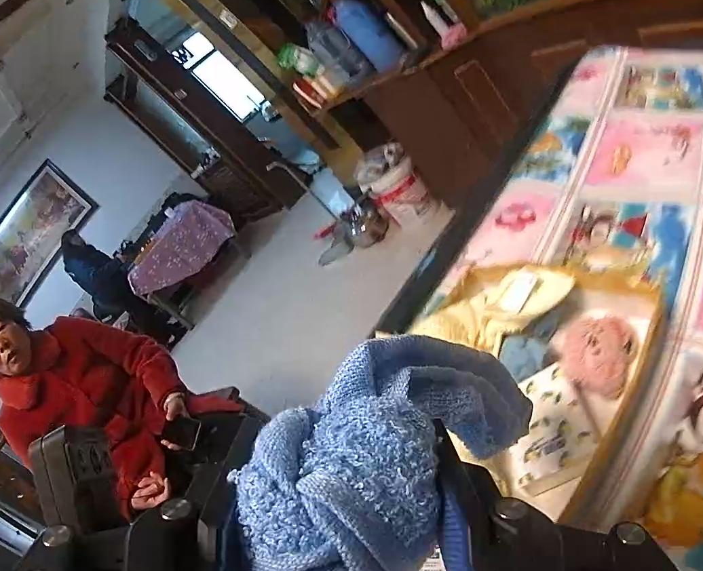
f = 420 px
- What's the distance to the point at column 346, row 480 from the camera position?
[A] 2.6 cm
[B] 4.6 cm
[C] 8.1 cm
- [C]
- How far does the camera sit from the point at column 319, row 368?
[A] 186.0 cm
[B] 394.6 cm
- [A]
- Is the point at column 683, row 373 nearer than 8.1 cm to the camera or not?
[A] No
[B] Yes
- [A]
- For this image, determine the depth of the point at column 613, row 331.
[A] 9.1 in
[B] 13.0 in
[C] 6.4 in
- [A]
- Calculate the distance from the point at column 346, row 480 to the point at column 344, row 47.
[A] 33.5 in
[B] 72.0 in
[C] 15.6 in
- [B]
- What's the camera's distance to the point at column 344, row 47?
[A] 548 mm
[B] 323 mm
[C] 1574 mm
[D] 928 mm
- [C]
